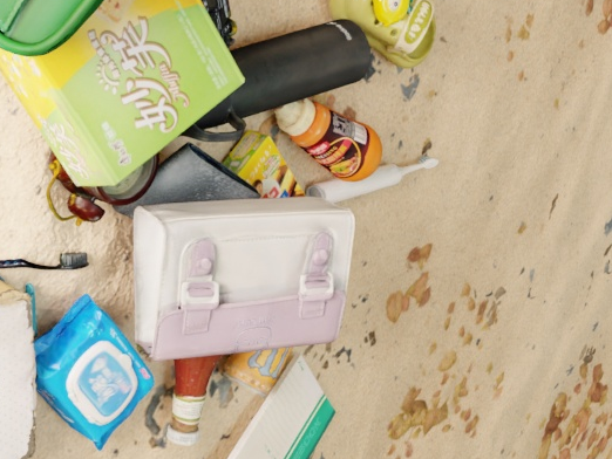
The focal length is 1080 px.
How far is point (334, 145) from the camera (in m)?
1.102
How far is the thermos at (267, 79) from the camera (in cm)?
103.5
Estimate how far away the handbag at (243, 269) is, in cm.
101.3
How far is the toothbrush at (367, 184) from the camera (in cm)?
125.2
